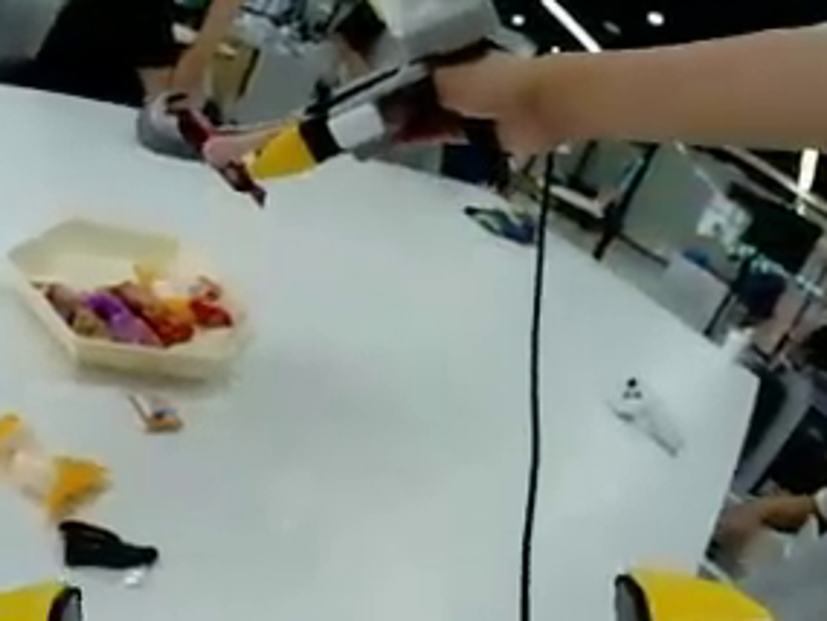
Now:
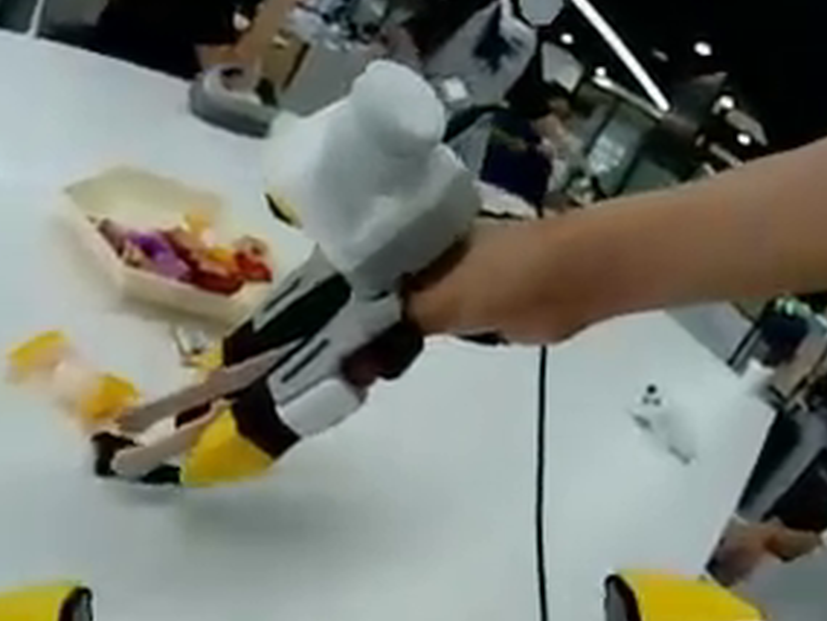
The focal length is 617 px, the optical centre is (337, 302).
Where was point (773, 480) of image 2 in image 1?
[763, 445]
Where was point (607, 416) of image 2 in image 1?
[588, 410]
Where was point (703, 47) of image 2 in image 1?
[656, 17]
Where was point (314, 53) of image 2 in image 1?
[265, 60]
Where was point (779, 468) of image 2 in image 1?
[768, 432]
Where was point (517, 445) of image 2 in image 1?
[499, 465]
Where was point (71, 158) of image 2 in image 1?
[17, 214]
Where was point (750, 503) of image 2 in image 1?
[741, 476]
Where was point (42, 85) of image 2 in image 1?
out of view
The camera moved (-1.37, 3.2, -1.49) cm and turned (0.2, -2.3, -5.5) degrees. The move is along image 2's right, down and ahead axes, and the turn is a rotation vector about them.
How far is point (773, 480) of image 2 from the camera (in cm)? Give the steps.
Match in image 1: (763, 445)
Lens distortion: too large to triangulate
Depth ≈ 245.8 cm
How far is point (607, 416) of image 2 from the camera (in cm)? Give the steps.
Match in image 1: (588, 410)
Lens distortion: too large to triangulate
Depth ≈ 72.0 cm
